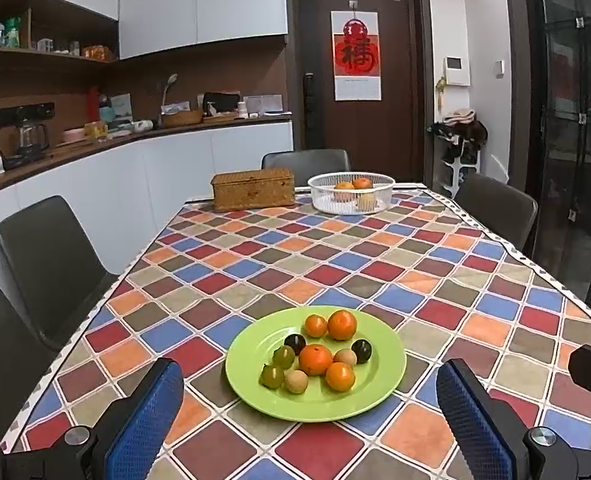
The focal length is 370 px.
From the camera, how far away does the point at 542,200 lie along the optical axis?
5.735 feet

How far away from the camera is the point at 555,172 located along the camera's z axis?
5.241 feet

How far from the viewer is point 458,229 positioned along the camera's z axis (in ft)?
2.826

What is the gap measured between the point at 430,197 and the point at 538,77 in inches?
49.96

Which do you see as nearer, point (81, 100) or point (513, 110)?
point (513, 110)

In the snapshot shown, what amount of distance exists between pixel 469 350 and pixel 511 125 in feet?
6.052

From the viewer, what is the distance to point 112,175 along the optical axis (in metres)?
1.608

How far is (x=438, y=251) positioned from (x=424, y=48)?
203.8 cm

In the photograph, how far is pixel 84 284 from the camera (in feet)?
3.535

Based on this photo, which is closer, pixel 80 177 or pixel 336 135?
pixel 80 177

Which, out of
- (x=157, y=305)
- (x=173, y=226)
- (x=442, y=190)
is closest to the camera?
(x=157, y=305)

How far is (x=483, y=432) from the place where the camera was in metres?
0.078

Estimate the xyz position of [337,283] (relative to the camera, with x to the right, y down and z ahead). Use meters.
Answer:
(0.075, 0.077, 0.637)

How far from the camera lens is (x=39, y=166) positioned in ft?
3.463

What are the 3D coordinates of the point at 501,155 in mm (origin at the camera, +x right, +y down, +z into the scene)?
(1240, -535, 1925)

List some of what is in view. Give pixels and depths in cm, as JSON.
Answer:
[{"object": "wicker box", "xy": [253, 189], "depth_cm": 110.7}, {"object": "white basket", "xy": [323, 204], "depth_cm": 103.5}, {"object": "green plate", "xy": [376, 392], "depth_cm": 36.4}]

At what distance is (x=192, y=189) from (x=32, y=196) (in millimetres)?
1191

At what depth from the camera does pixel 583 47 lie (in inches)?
45.89
